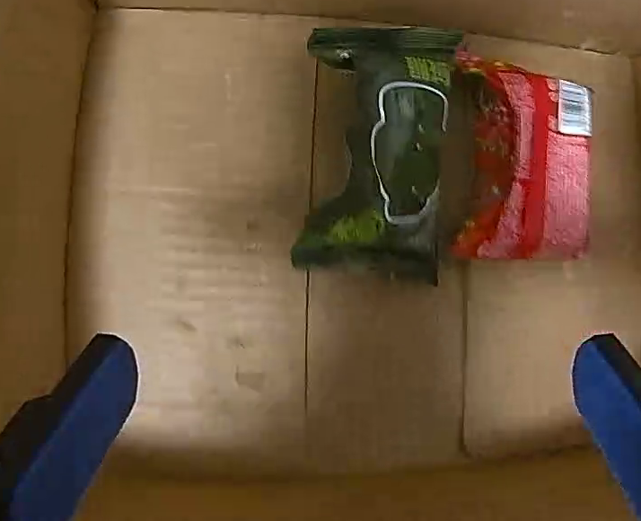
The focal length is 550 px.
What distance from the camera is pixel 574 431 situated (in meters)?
0.296

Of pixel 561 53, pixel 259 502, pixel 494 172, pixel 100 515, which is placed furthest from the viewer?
pixel 561 53

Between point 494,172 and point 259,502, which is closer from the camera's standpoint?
point 259,502

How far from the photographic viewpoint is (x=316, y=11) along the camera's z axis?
0.266 m

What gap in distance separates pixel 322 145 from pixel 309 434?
0.150 m

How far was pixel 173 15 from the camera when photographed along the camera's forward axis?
26.3 cm

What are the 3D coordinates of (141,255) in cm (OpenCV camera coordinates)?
(-9.0, -0.1, 26.6)

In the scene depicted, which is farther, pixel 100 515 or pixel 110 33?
pixel 110 33

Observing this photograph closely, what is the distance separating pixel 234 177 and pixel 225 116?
0.032 meters

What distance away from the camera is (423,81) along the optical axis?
9.16 inches

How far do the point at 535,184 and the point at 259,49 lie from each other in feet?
0.516

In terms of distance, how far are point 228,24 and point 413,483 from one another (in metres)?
0.258

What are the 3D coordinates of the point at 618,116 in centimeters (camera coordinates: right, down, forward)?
(18.6, -8.5, 29.9)

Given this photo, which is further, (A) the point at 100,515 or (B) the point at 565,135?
(B) the point at 565,135

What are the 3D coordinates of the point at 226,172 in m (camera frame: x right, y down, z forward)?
(-0.047, -0.043, 0.271)

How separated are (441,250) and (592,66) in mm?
153

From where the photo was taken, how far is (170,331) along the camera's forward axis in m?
0.269

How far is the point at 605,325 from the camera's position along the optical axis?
0.300 metres

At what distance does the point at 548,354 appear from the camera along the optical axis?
0.968 ft

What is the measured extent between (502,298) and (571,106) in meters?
0.111

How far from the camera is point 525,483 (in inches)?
10.09

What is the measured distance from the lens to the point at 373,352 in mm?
283

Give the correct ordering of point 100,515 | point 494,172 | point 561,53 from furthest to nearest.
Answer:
point 561,53
point 494,172
point 100,515
